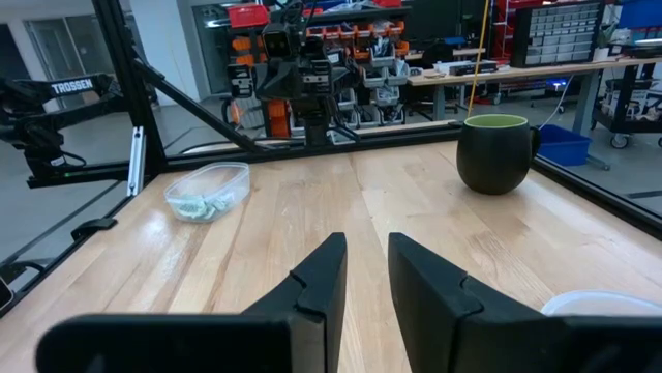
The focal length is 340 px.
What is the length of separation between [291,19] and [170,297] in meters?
0.461

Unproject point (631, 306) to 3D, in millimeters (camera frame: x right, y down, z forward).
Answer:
(205, 80, 228)

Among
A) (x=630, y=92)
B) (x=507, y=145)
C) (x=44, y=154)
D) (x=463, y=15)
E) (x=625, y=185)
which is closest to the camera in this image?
(x=507, y=145)

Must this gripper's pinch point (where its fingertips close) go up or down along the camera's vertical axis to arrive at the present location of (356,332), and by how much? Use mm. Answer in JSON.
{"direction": "down", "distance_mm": 107}

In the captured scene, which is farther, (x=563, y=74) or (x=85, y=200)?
(x=85, y=200)

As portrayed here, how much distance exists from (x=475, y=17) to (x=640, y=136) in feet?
7.209

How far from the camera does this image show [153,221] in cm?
52.5

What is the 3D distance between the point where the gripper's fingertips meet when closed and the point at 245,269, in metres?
0.312

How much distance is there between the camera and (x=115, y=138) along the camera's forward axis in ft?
12.407

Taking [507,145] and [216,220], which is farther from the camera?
[216,220]

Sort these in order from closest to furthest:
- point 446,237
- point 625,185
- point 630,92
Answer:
point 446,237 < point 625,185 < point 630,92

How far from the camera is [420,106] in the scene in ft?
11.302

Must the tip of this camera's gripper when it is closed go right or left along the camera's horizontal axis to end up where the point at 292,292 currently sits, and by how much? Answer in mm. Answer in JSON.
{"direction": "left", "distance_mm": 18}

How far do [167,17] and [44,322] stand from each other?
5761 mm

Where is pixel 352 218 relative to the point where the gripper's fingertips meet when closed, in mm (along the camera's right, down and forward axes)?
(18, 23, 368)

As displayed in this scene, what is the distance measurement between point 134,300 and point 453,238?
0.367m

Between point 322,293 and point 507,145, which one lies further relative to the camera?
point 507,145

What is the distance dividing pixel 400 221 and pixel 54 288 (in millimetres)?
429

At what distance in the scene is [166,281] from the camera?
383mm

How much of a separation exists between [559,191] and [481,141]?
14.6 centimetres

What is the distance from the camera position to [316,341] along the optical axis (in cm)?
4.9

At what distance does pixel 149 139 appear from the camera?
2.323 feet

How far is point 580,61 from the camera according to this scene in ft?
8.336

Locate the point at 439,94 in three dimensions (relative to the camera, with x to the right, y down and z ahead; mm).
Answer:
(866, -761, 2717)

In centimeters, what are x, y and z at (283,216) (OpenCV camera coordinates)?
(-7.2, 4.1, 50.4)

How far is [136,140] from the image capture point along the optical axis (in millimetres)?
688

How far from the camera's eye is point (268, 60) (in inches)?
21.78
